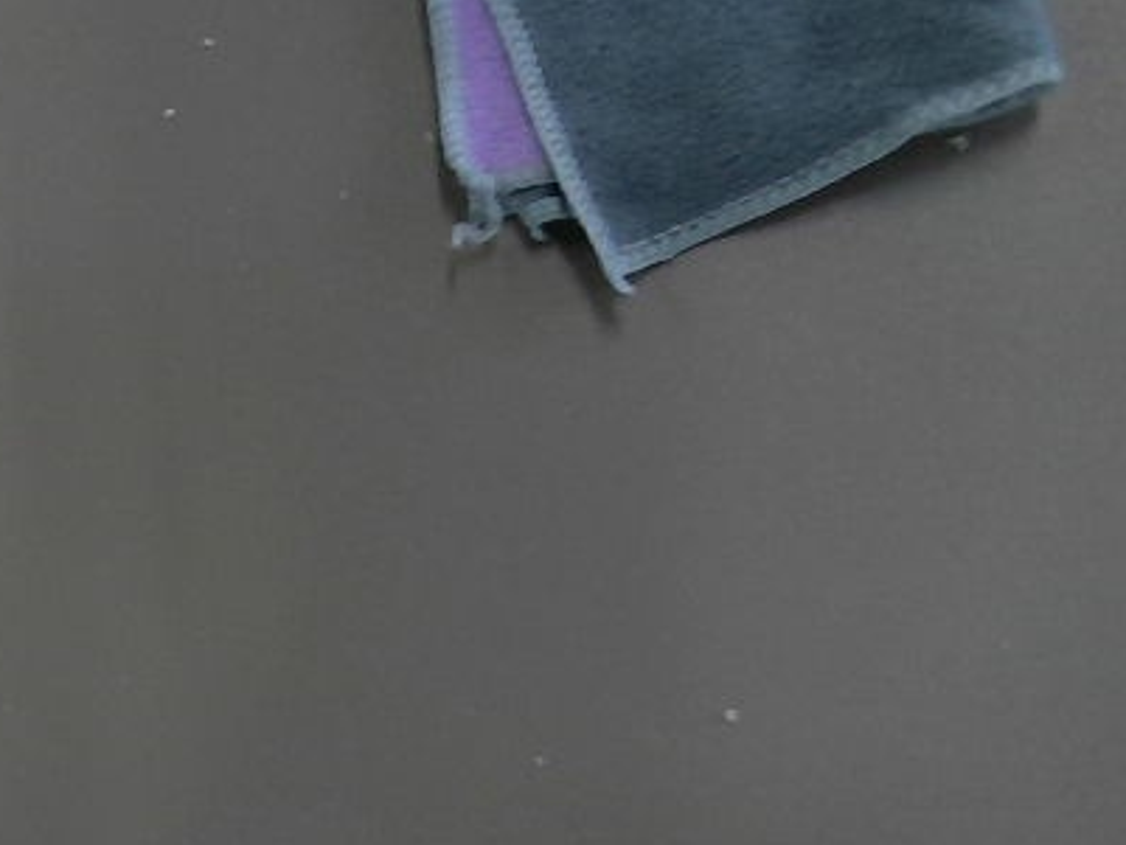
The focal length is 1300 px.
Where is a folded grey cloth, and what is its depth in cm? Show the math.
Pixel: (745, 49)
Opposite edges: (436, 101), (1040, 101)
Span in the image = 1040 - 436 = 604 px
Physical span ≈ 13.1 cm
Distance = focal length · physical span / span in the image = 1300 · 13.1 / 604 = 28.2 cm
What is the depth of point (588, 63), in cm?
29.6
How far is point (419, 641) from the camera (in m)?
0.309
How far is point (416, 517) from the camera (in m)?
0.310
